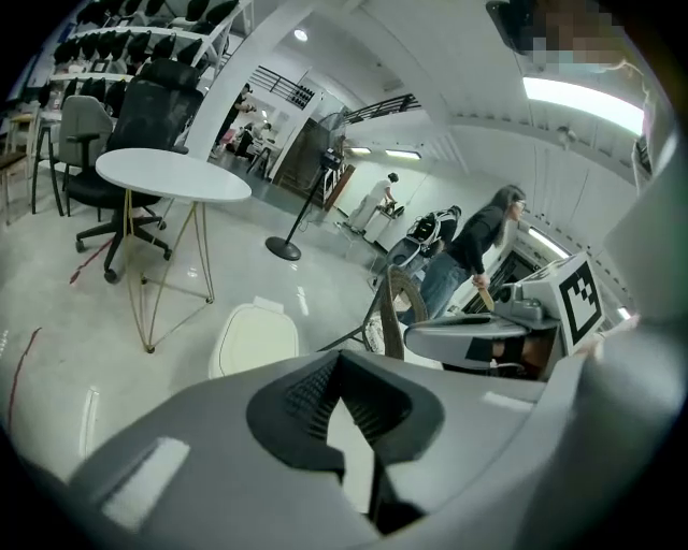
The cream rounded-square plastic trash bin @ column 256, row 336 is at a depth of 38.0 cm.
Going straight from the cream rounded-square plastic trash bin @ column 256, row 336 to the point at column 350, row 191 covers 604.7 cm.
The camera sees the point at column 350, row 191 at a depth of 553.1 cm.
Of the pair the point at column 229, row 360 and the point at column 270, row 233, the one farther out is the point at column 270, row 233.
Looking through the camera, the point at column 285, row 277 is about 134.4 cm away.
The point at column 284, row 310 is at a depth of 104.2 cm.
